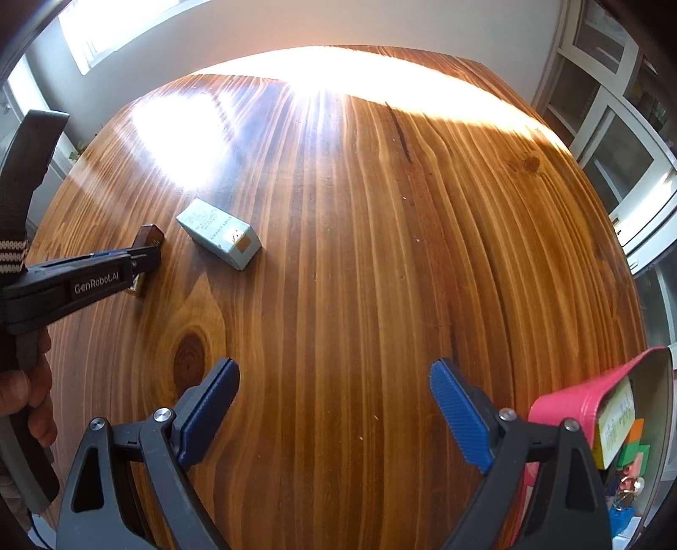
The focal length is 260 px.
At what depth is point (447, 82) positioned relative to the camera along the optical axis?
287 millimetres

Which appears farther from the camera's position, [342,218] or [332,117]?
[332,117]

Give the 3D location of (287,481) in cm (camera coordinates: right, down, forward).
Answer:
(-2.7, 10.9, 11.7)

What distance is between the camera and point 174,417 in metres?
0.07

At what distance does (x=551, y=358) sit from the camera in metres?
0.13

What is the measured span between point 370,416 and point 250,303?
100 millimetres

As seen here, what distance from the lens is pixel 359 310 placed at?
0.15 metres

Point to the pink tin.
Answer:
(568, 406)

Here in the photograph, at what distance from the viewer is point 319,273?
16.5 cm

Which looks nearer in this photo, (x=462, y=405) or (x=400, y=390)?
(x=462, y=405)

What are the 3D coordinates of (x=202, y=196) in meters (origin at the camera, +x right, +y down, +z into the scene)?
(-0.119, -0.084, 0.202)

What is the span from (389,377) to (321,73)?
420 millimetres

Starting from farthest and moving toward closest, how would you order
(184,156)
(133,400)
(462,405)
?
1. (184,156)
2. (133,400)
3. (462,405)

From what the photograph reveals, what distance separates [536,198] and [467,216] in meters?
0.10

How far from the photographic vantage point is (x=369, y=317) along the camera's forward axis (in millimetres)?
152

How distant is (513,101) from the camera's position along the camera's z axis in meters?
0.28

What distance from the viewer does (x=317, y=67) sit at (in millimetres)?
313
